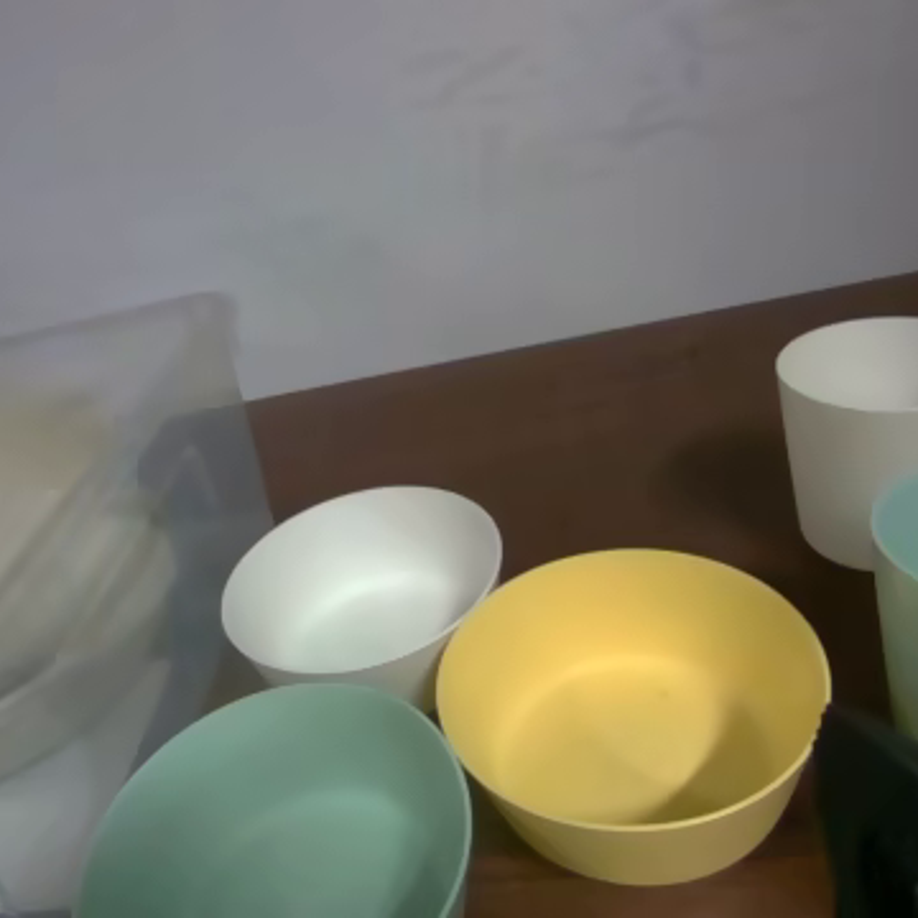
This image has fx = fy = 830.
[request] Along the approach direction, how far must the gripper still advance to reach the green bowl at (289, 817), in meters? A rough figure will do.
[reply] 0.14 meters.
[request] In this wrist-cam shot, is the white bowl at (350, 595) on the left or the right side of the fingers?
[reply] Left.
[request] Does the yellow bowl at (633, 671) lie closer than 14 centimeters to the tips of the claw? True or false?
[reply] False.
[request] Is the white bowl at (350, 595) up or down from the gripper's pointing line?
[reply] Down.
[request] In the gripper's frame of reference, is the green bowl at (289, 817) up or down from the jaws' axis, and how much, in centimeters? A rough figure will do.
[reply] Down 17 centimeters.
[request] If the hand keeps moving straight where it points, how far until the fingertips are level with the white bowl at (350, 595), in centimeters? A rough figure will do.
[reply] 26 centimeters.
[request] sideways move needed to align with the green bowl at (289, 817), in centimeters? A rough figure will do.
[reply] Left 3 centimeters.
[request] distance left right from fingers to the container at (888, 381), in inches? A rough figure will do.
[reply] Right 8 inches.
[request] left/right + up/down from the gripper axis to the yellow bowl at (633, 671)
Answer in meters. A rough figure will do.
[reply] Right 0.10 meters, down 0.14 meters.
